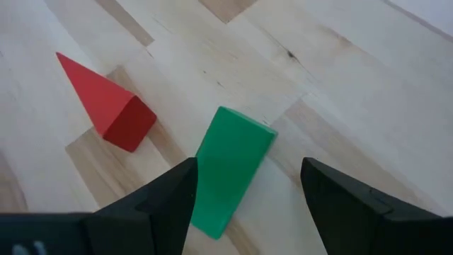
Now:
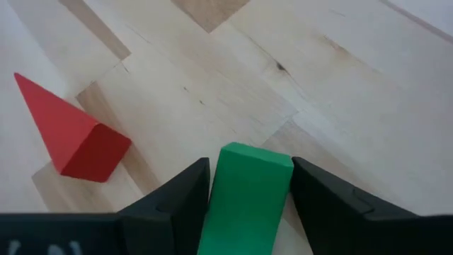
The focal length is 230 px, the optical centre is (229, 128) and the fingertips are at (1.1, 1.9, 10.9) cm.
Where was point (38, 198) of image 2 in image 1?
[72, 166]
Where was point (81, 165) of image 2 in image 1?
[118, 132]
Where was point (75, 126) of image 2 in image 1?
[116, 97]
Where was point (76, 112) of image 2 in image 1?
[113, 86]
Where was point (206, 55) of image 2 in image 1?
[223, 43]
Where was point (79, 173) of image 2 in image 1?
[116, 139]
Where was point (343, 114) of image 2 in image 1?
[346, 96]
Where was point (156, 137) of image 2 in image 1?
[179, 114]
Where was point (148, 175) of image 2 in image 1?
[173, 148]
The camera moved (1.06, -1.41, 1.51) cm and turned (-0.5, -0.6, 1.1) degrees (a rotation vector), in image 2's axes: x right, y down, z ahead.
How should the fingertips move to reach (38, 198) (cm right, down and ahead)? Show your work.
In image 1: (72, 166)
Lens distortion: small
Without the rotation = (72, 166) rotated by (0.5, 0.6, -1.1) degrees = (76, 167)
Disparity in x = 76 − 38 = 38 px
Pixels from centre = 76 − 229 = -153 px
Depth = (focal length × move right − pixels from centre × move ahead) ÷ disparity = (230 × 1.06 − (-153) × 1.51) ÷ 38 = (243.8 − (-231.03)) ÷ 38 = 474.83 ÷ 38 = 12.5 cm
Right of the camera ≈ -10.5 cm
Down from the camera ≈ 3.9 cm
From the fingertips = (right, down, depth) − fingertips = (-10.5, 3.9, 12.5) − (1.1, 1.9, 10.9) = (-11.6, 2.0, 1.6) cm
Between the fingers? no
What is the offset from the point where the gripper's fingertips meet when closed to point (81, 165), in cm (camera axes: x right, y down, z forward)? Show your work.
In image 1: (118, 132)
Lens distortion: small
Without the rotation = (118, 132) rotated by (0.5, 0.6, -1.1) degrees = (121, 132)
Disparity in x = 121 − 81 = 40 px
Pixels from centre = 121 − 229 = -108 px
Depth = (focal length × move right − pixels from centre × move ahead) ÷ disparity = (230 × 1.06 − (-108) × 1.51) ÷ 40 = (243.8 − (-163.08)) ÷ 40 = 406.88 ÷ 40 = 10.2 cm
Right of the camera = (x − centre x) × depth ÷ focal length = (81 − 229) × 10.2 ÷ 230 = -6.6 cm
Down from the camera = (y − centre y) × depth ÷ focal length = (165 − 128) × 10.2 ÷ 230 = 1.6 cm
From the fingertips = (right, down, depth) − fingertips = (-6.6, 1.6, 10.2) − (1.1, 1.9, 10.9) = (-7.7, -0.3, -0.7) cm
Between the fingers? no
